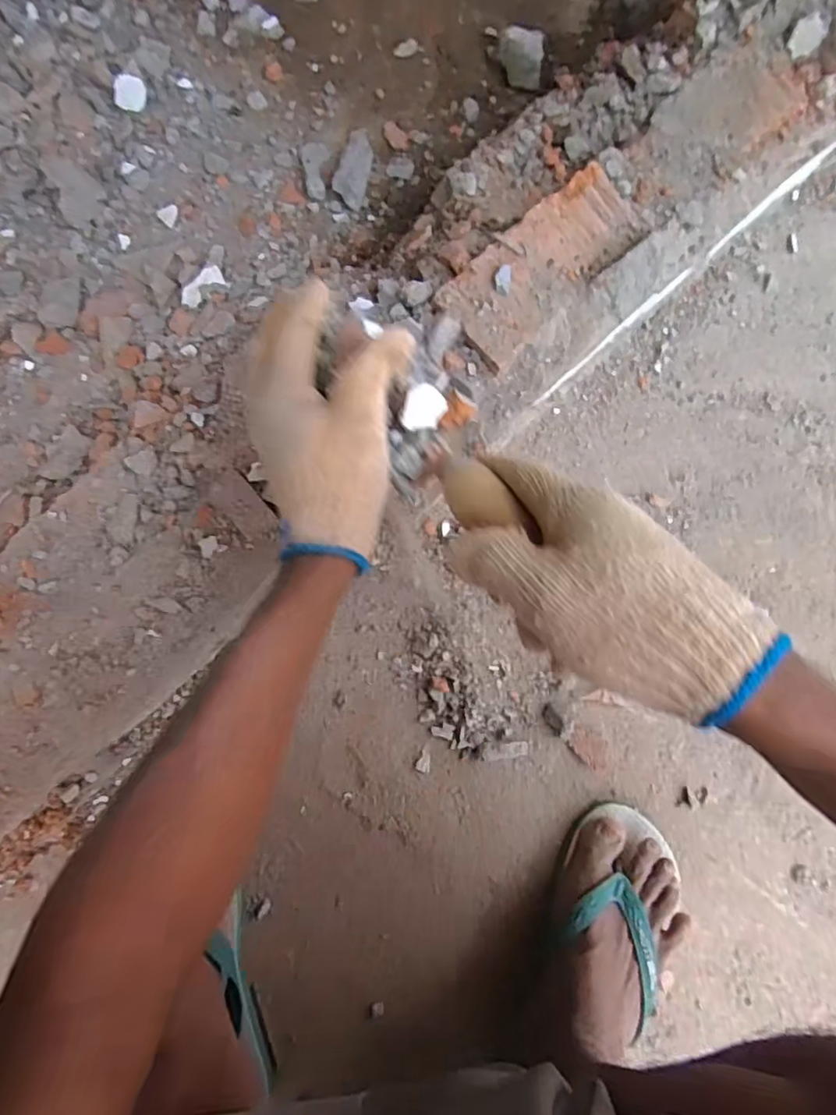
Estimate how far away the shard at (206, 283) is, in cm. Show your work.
Opposite edges: (180, 302), (222, 272)
Real size ≈ 5.3 cm
Apparent size = sqrt((222 - 180)^2 + (302 - 272)^2) = 52 px
Focal length ≈ 580 px
Depth = focal length * real size / apparent size = 580 * 5.3 / 52 = 59.1 cm
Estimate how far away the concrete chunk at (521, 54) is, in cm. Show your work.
Opposite edges: (521, 27), (521, 90)
Real size ≈ 6.9 cm
Apparent size = 90 - 27 = 63 px
Depth = focal length * real size / apparent size = 580 * 6.9 / 63 = 63.5 cm
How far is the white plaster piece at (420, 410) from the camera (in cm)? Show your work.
Opposite edges: (422, 382), (422, 430)
Real size ≈ 2.9 cm
Apparent size = 430 - 382 = 48 px
Depth = focal length * real size / apparent size = 580 * 2.9 / 48 = 35.0 cm
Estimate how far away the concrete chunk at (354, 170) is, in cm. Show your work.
Opposite edges: (364, 129), (346, 207)
Real size ≈ 8.7 cm
Apparent size = sqrt((364 - 346)^2 + (207 - 129)^2) = 80 px
Depth = focal length * real size / apparent size = 580 * 8.7 / 80 = 63.1 cm
